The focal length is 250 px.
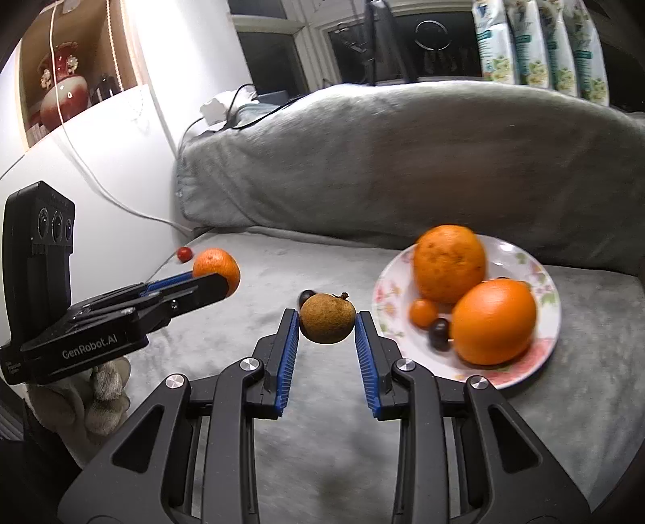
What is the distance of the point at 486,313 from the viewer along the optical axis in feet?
0.45

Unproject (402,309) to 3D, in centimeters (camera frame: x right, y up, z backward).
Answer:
(7.2, -5.0, -21.6)

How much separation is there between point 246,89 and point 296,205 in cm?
24.8

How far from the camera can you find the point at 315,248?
1.170 feet

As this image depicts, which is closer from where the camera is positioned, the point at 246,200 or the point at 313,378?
the point at 313,378

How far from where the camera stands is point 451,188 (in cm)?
22.8

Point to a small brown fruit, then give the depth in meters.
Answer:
[327,319], 0.113 meters

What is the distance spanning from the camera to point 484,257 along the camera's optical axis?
0.19 metres

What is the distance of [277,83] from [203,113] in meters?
0.51

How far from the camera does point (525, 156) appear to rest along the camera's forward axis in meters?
0.17

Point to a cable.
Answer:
(102, 191)

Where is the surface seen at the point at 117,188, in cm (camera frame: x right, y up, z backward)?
(-40.7, 13.1, -35.2)

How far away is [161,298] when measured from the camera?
0.373 feet

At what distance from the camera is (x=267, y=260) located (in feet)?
1.19

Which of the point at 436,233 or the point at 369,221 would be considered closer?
the point at 436,233

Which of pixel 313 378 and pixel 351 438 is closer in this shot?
pixel 351 438

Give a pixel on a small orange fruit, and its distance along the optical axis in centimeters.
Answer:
[423,311], 19.9 centimeters

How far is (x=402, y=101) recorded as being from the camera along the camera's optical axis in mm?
201

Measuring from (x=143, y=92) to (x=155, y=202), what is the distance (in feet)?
0.84

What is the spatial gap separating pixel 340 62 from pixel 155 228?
975 mm

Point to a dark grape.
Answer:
(304, 297)

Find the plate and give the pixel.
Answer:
(520, 375)
